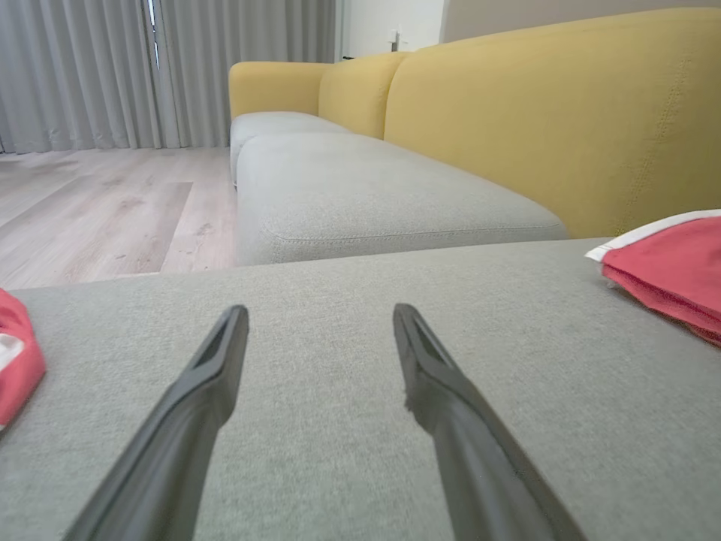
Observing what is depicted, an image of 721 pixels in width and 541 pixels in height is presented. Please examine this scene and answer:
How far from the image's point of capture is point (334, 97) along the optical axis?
2.173 meters

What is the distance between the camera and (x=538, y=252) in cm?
42.2

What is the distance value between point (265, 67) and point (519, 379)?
9.025ft

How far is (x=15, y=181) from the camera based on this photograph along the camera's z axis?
1.938m

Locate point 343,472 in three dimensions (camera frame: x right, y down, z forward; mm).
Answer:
(-7, 88, 156)

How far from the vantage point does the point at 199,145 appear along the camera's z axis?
3214 millimetres

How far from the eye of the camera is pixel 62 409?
166 millimetres

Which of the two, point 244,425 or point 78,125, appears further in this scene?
point 78,125

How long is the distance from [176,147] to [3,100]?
135.5 cm

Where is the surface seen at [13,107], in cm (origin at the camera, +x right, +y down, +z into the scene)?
(-278.2, -132.6, 261.6)

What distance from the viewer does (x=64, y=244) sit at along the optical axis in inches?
47.77

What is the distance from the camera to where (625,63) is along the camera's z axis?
25.31 inches

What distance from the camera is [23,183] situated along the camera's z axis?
192.0cm

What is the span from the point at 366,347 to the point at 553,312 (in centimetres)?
15.5

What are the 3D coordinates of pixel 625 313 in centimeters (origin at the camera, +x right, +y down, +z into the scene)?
(20.3, 3.4, 30.0)

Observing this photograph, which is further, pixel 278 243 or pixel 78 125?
pixel 78 125

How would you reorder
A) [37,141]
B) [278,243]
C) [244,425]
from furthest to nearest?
[37,141]
[278,243]
[244,425]

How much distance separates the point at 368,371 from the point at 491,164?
0.851m

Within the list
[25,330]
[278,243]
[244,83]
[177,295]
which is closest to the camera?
[25,330]

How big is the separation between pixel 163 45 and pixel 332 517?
3668mm

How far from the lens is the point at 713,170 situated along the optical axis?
0.644 meters

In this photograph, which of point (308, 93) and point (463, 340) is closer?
point (463, 340)

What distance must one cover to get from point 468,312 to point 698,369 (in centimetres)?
14.2
